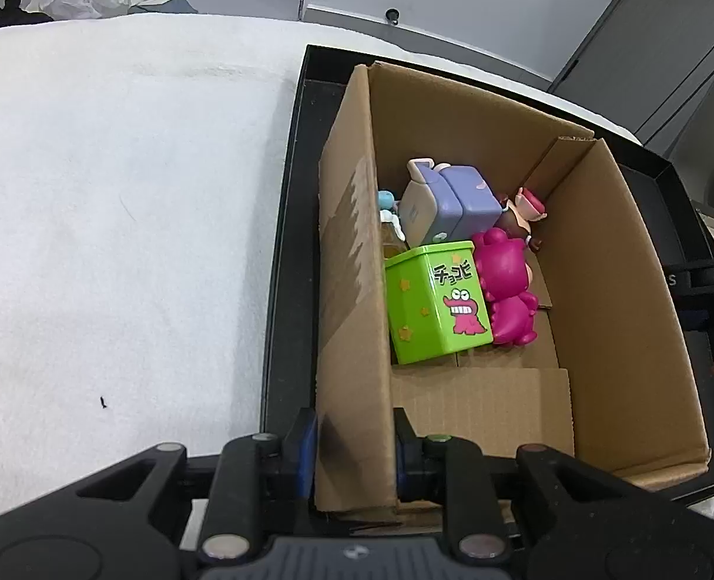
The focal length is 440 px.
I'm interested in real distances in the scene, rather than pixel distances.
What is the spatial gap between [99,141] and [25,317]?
13.3 centimetres

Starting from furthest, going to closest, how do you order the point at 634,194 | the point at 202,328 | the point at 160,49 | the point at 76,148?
the point at 634,194, the point at 160,49, the point at 76,148, the point at 202,328

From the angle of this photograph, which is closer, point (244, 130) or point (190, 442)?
point (190, 442)

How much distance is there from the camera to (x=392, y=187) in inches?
10.47

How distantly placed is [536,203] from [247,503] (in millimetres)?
249

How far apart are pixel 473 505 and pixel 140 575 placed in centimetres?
5.6

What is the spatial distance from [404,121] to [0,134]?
293 millimetres

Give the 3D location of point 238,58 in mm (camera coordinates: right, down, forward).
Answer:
(-99, -197, 325)

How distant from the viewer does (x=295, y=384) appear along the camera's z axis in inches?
8.20

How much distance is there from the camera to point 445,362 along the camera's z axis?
0.225m

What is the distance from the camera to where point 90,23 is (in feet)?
1.021

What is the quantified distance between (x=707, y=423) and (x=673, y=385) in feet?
0.708

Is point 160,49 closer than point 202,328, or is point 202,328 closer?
point 202,328

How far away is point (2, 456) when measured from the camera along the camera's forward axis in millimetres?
148

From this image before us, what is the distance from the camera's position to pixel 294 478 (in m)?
0.092

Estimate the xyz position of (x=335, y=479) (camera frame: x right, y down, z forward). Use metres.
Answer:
(-0.007, 0.061, 0.133)

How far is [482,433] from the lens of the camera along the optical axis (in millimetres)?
213

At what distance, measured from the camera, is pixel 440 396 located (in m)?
0.216

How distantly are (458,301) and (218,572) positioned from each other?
0.164 meters

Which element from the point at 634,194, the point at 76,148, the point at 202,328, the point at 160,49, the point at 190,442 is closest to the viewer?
the point at 190,442

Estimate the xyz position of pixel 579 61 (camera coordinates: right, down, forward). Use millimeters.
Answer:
(784, -823, 1256)

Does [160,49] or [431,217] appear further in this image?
[160,49]

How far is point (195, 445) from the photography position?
18.5 centimetres
